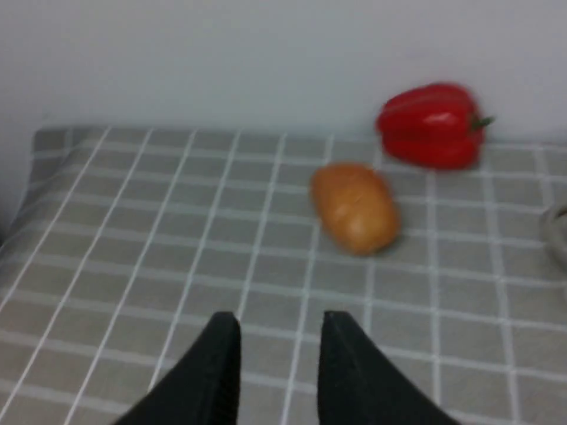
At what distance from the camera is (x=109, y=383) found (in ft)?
1.198

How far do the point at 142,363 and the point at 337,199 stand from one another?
0.185 meters

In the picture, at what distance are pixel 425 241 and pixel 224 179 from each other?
190 millimetres

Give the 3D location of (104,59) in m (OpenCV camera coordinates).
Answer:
(-0.169, -0.144, 0.504)

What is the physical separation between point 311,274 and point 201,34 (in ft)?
0.753

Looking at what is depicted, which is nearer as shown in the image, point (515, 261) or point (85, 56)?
point (515, 261)

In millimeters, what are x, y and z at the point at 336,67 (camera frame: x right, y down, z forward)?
(47, -128, 475)

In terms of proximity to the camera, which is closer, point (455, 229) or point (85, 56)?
point (455, 229)

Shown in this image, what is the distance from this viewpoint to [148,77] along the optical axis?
51.3 cm

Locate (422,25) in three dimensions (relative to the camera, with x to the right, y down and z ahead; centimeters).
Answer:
(11.1, -15.0, 43.2)

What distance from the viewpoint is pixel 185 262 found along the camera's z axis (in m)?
0.435

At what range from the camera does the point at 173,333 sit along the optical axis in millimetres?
389

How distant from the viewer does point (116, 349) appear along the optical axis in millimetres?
383

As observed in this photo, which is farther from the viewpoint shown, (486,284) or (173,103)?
(173,103)

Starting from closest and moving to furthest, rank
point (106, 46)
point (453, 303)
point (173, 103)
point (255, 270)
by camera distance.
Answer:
1. point (453, 303)
2. point (255, 270)
3. point (106, 46)
4. point (173, 103)

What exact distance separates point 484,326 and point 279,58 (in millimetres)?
278

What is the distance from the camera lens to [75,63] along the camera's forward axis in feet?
1.682

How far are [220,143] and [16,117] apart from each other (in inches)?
9.46

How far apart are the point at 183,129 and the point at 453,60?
0.888 feet

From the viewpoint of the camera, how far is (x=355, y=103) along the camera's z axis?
0.504 metres

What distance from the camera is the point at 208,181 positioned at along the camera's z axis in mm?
498

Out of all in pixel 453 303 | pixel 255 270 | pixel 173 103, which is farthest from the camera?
pixel 173 103

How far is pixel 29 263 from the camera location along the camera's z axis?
1.458 ft
